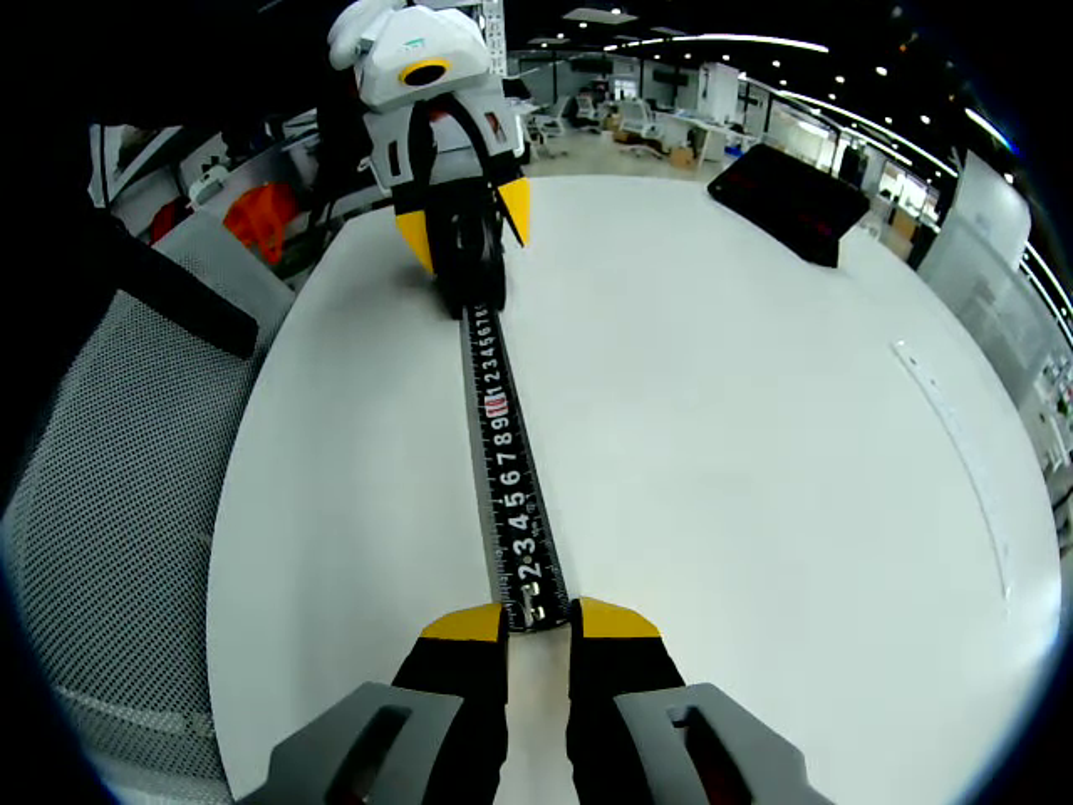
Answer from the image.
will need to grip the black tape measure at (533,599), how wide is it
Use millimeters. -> 25
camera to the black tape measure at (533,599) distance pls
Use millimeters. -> 115
